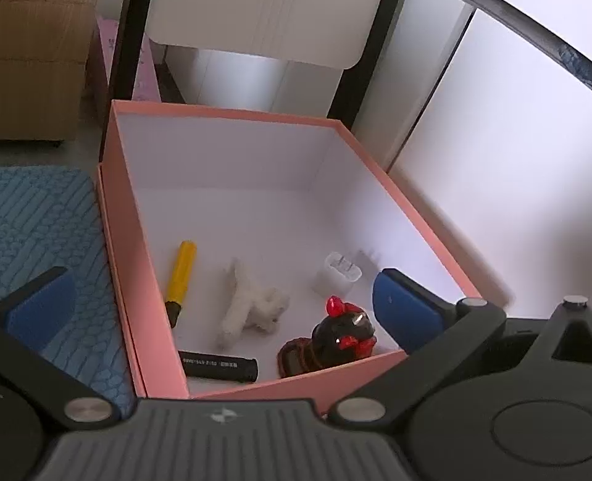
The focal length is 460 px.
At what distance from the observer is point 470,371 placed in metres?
0.08

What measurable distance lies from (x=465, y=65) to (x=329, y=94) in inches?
9.14

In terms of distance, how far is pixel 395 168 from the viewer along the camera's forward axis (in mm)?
621

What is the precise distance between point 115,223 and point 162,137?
5.37 inches

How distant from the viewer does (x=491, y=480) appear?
0.165ft

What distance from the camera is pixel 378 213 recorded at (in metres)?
0.56

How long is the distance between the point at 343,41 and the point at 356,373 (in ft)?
1.38

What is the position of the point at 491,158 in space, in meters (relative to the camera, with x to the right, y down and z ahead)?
(0.229, -0.086, 0.498)

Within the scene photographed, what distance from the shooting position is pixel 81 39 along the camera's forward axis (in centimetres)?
89.5

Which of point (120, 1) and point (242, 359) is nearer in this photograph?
point (242, 359)

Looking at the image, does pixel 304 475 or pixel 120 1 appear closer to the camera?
pixel 304 475

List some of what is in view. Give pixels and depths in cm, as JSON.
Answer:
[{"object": "pink box", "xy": [128, 271], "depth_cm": 37.5}, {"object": "white plug adapter", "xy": [338, 271], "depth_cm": 50.4}, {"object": "yellow screwdriver", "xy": [182, 278], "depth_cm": 45.4}, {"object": "white fuzzy toy", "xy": [252, 302], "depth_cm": 43.9}, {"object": "wooden nightstand", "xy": [5, 25], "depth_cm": 77.5}, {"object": "black cylinder", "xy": [221, 367], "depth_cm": 40.2}]

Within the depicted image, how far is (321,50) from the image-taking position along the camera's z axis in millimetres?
557

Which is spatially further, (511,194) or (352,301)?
(352,301)

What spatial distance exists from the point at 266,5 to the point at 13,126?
0.84m

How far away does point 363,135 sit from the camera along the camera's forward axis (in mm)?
652

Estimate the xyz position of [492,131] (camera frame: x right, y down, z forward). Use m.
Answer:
(0.230, -0.116, 0.490)

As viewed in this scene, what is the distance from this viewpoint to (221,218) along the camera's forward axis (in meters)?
0.56
